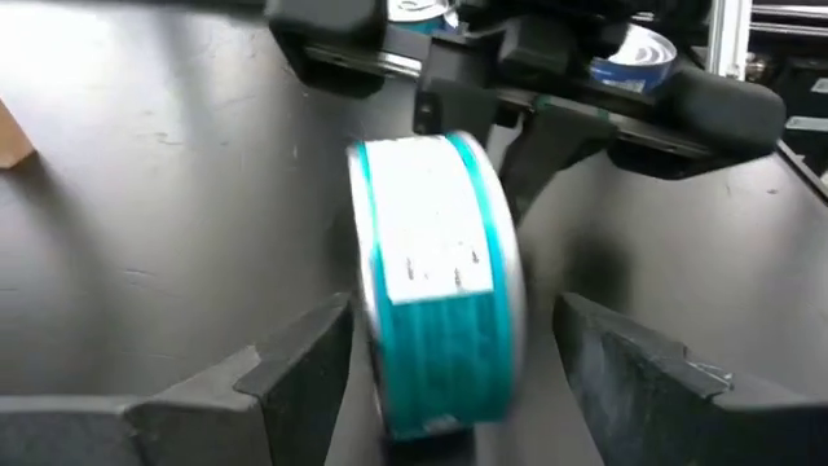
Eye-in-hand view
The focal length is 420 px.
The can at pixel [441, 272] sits 0.7 in from the gripper's fingertips.
